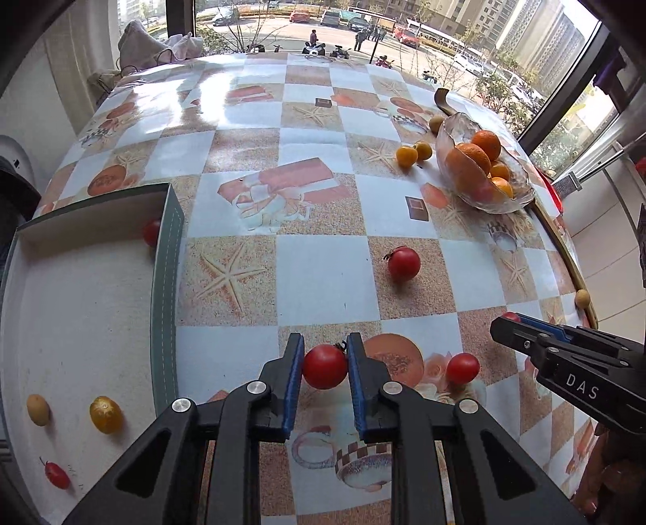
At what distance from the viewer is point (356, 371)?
8.8 centimetres

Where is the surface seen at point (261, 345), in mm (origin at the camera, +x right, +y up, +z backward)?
(-38, -41, -140)

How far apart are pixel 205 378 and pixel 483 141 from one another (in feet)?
1.10

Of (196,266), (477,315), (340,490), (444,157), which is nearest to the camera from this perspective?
(340,490)

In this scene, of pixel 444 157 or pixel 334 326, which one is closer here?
pixel 334 326

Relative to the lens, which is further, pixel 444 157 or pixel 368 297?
pixel 444 157

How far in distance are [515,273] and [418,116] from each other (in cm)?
24.2

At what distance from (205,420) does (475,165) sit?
0.24m

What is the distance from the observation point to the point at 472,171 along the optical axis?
0.581 feet

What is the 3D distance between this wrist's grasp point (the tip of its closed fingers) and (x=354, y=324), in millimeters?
31

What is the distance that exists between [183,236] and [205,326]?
0.07m

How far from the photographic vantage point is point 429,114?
0.29m

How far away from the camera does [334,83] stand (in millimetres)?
277

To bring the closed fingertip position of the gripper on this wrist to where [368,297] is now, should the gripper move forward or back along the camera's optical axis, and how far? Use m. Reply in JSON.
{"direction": "forward", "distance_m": 0.033}

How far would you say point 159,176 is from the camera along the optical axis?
0.567ft

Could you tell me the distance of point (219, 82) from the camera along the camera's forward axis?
245 millimetres

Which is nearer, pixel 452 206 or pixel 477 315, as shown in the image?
pixel 477 315

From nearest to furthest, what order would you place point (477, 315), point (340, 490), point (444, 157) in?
1. point (340, 490)
2. point (477, 315)
3. point (444, 157)

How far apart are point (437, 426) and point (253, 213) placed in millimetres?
169

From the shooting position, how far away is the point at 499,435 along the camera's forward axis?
45mm

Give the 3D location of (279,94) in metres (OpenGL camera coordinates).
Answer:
(-0.057, 0.223, -0.244)

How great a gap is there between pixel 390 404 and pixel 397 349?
0.09 meters

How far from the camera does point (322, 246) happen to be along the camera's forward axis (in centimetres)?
17.2

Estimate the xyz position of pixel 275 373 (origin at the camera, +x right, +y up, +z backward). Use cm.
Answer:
(-1.8, -3.6, -8.5)

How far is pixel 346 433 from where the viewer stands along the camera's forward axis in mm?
128

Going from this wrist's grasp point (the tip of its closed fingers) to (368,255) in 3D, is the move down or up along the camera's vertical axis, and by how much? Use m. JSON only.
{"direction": "up", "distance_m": 0.049}

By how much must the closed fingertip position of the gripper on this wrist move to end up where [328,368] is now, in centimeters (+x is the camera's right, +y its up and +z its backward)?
(0.2, -0.7, 2.3)
